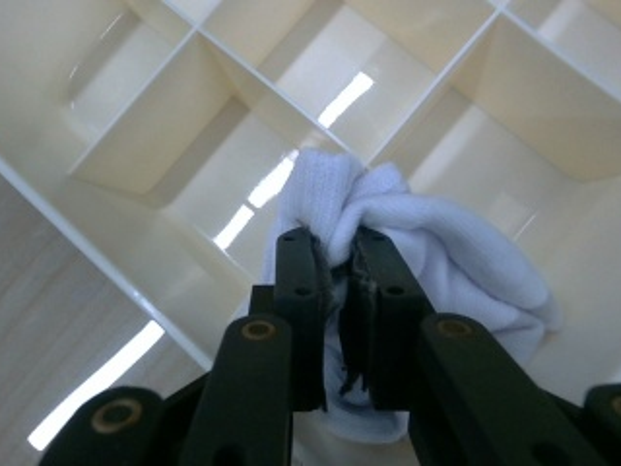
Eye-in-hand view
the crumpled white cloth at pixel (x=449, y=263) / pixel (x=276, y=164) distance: 86 mm
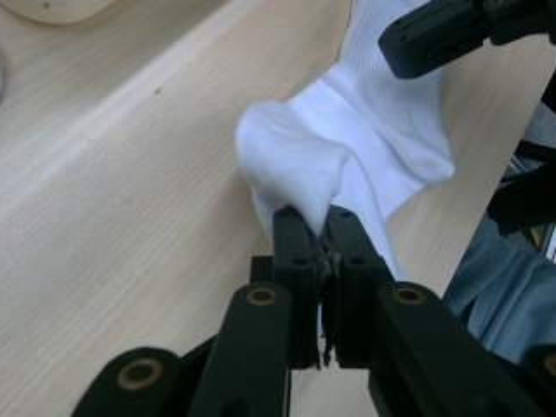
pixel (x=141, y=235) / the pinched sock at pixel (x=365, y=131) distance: 136 mm
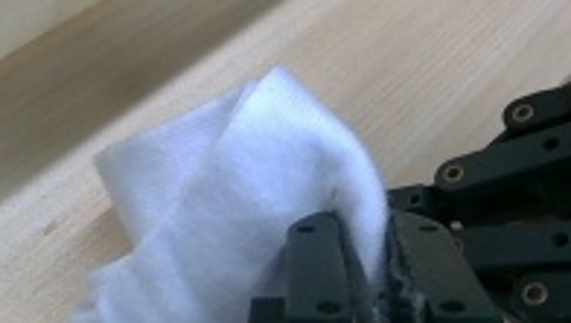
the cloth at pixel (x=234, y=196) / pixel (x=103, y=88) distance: 94 mm
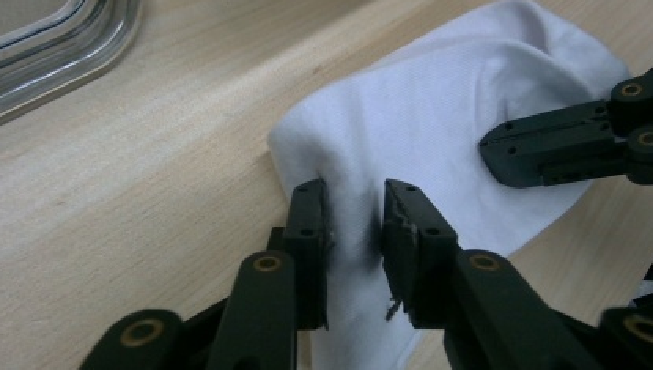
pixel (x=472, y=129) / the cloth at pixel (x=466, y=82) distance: 17 mm
